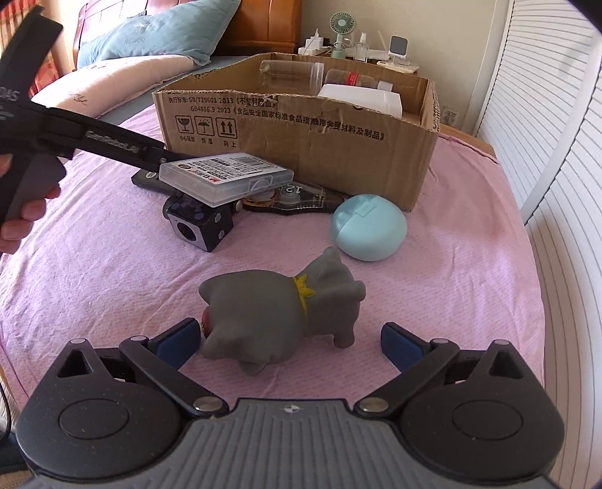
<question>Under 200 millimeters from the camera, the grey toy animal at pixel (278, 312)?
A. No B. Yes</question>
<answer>B</answer>
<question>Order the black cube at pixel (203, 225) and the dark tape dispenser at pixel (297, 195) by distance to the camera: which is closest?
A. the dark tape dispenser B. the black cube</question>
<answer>B</answer>
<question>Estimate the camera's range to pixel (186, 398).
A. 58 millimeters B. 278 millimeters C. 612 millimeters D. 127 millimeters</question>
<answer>A</answer>
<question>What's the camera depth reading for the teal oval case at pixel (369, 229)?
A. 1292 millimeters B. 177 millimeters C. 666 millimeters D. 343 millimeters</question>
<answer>B</answer>
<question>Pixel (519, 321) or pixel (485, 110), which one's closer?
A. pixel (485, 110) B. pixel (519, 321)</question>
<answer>B</answer>
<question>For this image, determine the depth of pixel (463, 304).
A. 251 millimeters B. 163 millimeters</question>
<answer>B</answer>
